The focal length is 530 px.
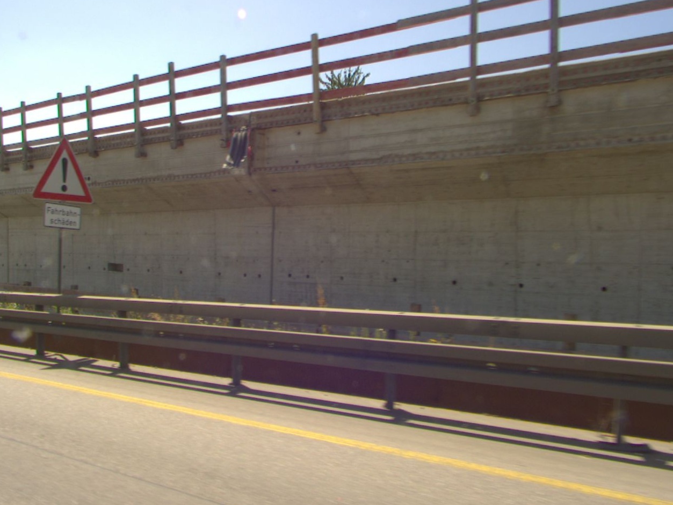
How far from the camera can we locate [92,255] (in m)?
14.1

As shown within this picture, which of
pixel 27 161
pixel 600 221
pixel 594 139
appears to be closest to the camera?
pixel 594 139

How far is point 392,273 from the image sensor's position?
10.2 metres

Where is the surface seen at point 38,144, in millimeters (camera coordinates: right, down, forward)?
(-7827, -2736, 13223)

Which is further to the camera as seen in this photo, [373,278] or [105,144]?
[105,144]

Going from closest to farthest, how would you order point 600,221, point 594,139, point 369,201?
point 594,139
point 600,221
point 369,201

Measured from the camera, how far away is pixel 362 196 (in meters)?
10.2

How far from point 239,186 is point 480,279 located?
504 centimetres

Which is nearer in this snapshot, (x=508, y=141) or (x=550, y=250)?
(x=508, y=141)

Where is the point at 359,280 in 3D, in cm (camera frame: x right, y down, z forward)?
(44, 53, 1053)

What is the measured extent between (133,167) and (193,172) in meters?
1.83

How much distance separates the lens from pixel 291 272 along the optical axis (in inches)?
440

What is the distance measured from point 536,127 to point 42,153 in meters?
12.0

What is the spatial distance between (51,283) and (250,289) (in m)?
7.27

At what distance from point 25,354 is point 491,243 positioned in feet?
26.0

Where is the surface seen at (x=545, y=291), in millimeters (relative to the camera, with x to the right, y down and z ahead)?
(3438, 621, 9092)

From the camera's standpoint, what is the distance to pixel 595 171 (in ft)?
26.9

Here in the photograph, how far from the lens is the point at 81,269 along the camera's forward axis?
564 inches

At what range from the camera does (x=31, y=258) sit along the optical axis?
1531cm

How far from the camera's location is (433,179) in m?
9.20

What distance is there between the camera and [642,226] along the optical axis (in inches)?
335

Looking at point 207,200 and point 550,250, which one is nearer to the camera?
point 550,250

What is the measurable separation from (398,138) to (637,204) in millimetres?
3748
